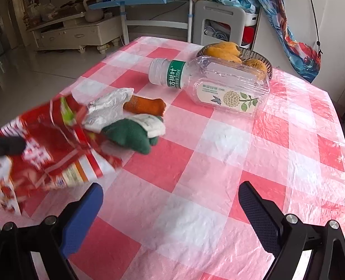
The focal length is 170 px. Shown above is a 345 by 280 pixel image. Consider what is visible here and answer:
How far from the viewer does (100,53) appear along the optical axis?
1306mm

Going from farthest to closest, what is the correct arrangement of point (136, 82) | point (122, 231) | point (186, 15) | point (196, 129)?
point (186, 15), point (136, 82), point (196, 129), point (122, 231)

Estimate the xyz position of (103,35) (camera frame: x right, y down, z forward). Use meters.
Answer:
(-0.577, -0.873, 1.152)

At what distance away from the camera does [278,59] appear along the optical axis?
87.6cm

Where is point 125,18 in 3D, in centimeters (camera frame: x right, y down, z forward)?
(-38.8, -102.0, 113.5)

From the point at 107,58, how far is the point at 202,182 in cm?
30.7

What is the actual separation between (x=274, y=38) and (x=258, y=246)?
3.714 feet

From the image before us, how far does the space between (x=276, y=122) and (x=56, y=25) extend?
2.171 meters

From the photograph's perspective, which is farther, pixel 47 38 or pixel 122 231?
pixel 47 38

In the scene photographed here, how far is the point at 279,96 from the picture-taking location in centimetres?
24.9

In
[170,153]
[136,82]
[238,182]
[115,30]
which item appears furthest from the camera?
[115,30]

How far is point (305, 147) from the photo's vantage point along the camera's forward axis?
0.184m

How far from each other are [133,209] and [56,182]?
74 mm

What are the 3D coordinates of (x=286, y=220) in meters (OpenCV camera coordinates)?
(0.055, 0.039, 0.062)

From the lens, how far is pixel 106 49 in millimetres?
1321

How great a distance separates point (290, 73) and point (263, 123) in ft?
3.440

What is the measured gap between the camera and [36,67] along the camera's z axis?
131.7cm

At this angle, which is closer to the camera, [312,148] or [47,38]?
[312,148]

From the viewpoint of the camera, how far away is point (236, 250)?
118mm

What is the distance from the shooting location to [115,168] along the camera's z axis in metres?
0.164

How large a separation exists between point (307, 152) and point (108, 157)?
24.2cm

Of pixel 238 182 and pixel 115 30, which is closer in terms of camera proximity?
pixel 238 182

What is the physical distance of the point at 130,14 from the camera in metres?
1.181
